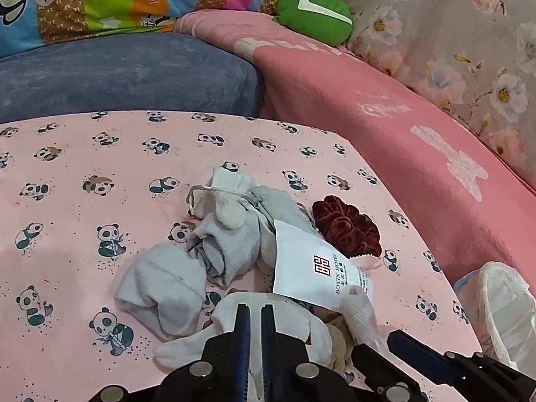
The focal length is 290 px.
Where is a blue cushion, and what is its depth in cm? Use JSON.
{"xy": [161, 71], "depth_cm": 50.6}
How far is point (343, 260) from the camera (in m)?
0.235
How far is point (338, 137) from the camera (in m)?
0.488
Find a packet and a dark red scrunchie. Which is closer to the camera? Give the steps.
Packet: pixel (313, 272), depth ≈ 20.8 cm
Dark red scrunchie: pixel (347, 229), depth ≈ 27.6 cm
Compare the depths: 20.8 < 27.6
Closer to the camera: packet
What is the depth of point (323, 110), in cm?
57.1
